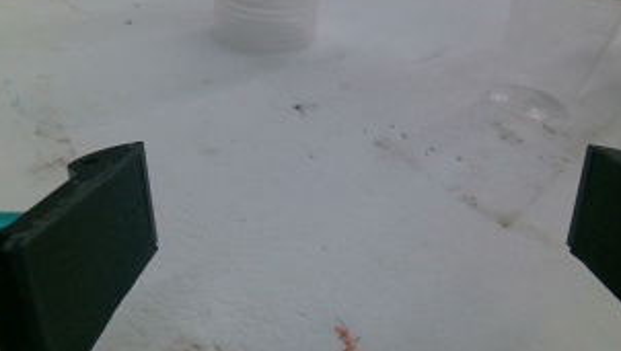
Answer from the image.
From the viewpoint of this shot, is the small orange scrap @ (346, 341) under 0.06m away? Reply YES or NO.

NO

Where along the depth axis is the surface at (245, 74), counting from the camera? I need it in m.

roughly 0.268m

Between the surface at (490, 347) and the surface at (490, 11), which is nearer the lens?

the surface at (490, 347)

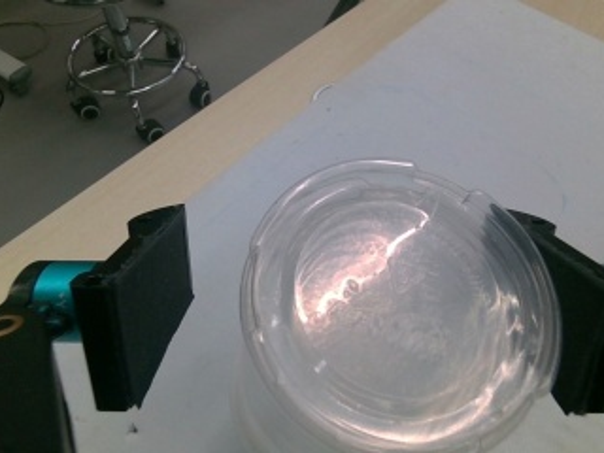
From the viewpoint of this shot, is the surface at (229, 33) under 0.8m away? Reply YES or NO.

NO

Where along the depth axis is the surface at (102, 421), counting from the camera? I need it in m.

roughly 0.214m

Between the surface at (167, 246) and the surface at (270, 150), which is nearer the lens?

the surface at (167, 246)

